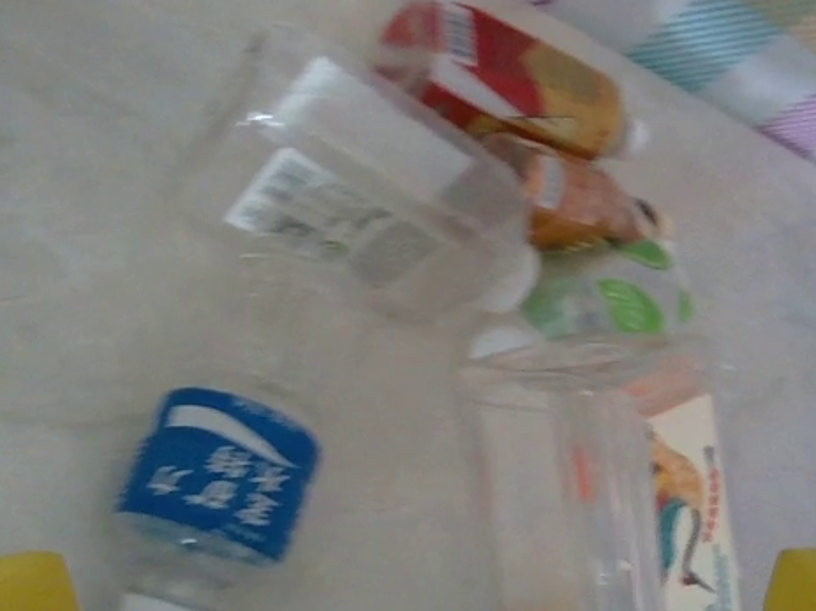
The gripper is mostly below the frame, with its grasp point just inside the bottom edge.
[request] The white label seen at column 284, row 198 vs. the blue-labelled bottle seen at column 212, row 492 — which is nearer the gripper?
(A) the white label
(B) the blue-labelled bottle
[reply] (B)
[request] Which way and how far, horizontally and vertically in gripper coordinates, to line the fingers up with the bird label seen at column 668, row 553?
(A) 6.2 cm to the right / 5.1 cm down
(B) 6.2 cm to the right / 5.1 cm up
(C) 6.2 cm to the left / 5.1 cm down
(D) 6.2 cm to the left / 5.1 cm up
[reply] (A)
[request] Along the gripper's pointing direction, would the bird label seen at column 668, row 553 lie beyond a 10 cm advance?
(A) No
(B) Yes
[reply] (A)
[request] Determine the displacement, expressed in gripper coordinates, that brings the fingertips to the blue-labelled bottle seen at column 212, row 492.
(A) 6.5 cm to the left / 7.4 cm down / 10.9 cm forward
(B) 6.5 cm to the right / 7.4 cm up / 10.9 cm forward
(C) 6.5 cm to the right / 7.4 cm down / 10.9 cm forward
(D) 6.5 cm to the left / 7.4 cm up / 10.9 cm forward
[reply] (A)
